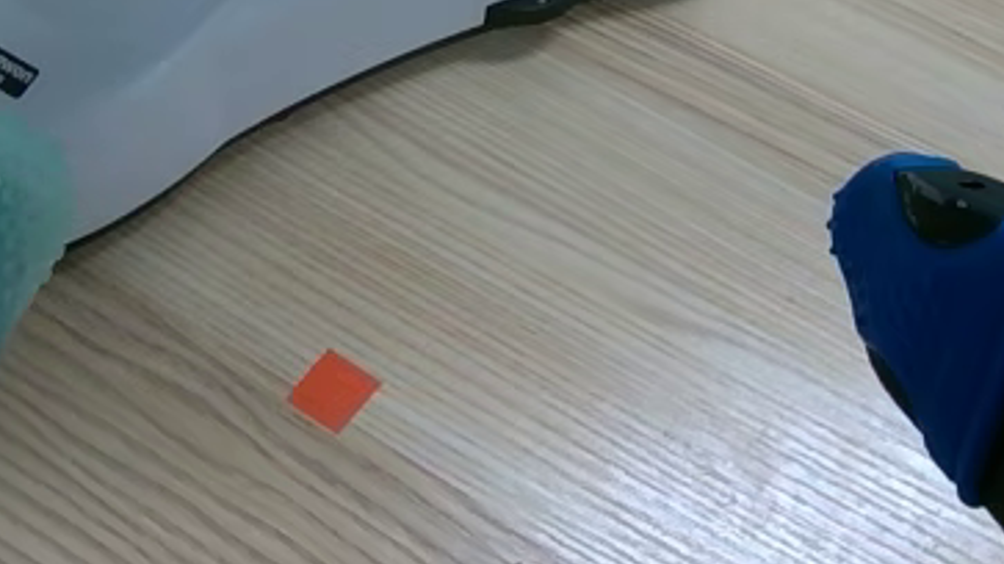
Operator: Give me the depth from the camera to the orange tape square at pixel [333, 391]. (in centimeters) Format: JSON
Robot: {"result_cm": 31.0}
